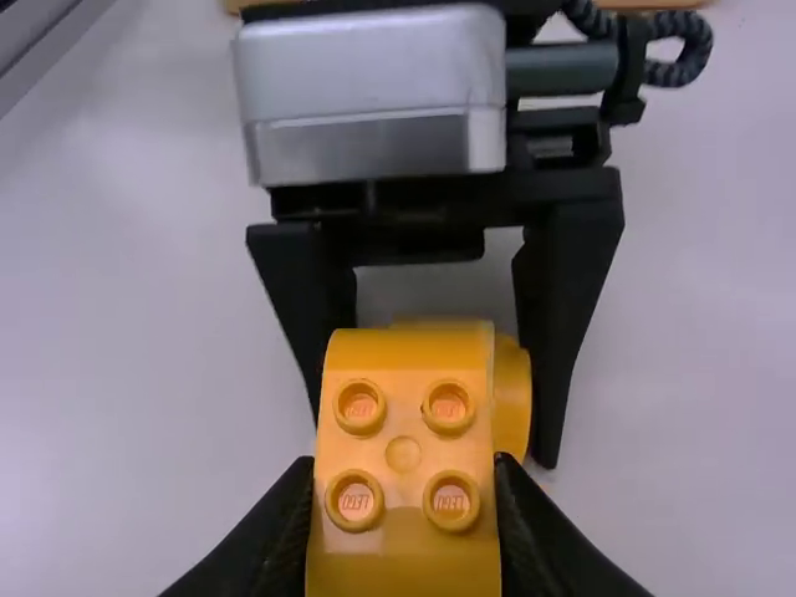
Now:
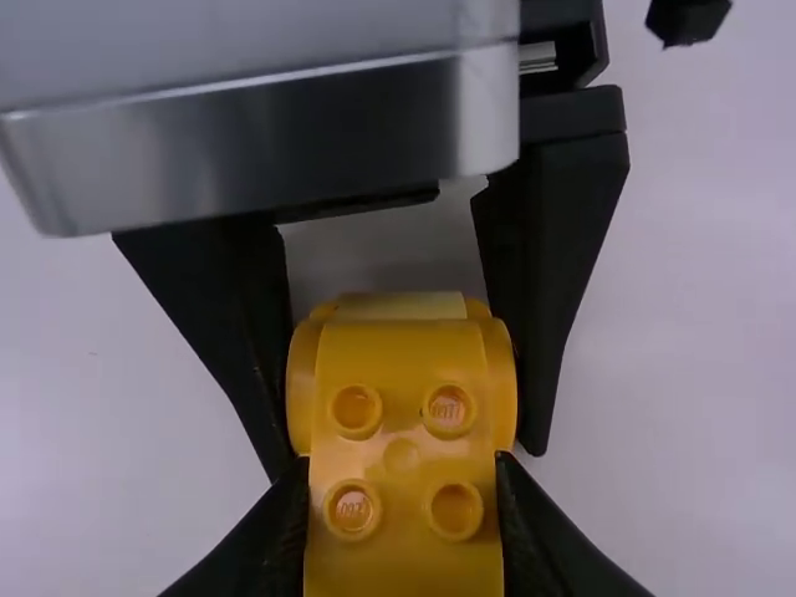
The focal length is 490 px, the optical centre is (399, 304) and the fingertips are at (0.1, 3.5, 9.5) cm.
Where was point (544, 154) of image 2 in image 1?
[556, 211]
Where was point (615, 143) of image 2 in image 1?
[612, 207]
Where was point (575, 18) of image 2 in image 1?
[585, 120]
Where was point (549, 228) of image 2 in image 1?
[559, 267]
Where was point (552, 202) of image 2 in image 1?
[562, 247]
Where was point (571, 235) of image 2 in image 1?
[574, 274]
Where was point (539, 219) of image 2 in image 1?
[552, 260]
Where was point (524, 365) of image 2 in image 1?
[539, 386]
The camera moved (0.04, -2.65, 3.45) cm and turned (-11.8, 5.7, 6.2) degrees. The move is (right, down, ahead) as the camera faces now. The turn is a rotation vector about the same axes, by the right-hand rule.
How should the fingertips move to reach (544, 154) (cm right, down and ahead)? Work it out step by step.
Same point in image 1: (556, 211)
Lens distortion: small
Without the rotation = (556, 211) rotated by (11.8, -5.7, -6.2) degrees = (495, 90)
Shift in y = 90 - 154 = -64 px
Pixels from centre = 90 - 304 = -214 px
Depth = (focal length · move down - pixels from centre · move ahead) / shift = (490 · (-2.65) - (-214) · 3.45) / (-64) = (-1298.5 - (-738.3)) / (-64) = -560.2 / (-64) = 8.8 cm
Right of the camera = (x - centre x) · depth / focal length = (544 - 399) · 8.8 / 490 = 2.6 cm
Down from the camera = (y - centre y) · depth / focal length = (154 - 304) · 8.8 / 490 = -2.7 cm
From the fingertips = (right, down, depth) - fingertips = (2.6, -2.7, 8.8) - (0.1, 3.5, 9.5) = (2.5, -6.2, -0.7) cm
Between the fingers? no
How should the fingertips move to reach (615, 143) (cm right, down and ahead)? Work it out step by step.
Same point in image 1: (612, 207)
Lens distortion: small
Without the rotation = (612, 207) rotated by (11.8, -5.7, -6.2) degrees = (551, 81)
Shift in x = 551 - 615 = -64 px
Pixels from centre = 551 - 399 = 152 px
Depth = (focal length · move right - pixels from centre · move ahead) / shift = (490 · 0.04 - 152 · 3.45) / (-64) = (19.6 - 524.4) / (-64) = -504.8 / (-64) = 7.9 cm
Right of the camera = (x - centre x) · depth / focal length = (615 - 399) · 7.9 / 490 = 3.5 cm
Down from the camera = (y - centre y) · depth / focal length = (143 - 304) · 7.9 / 490 = -2.6 cm
From the fingertips = (right, down, depth) - fingertips = (3.5, -2.6, 7.9) - (0.1, 3.5, 9.5) = (3.4, -6.1, -1.6) cm
Between the fingers? no
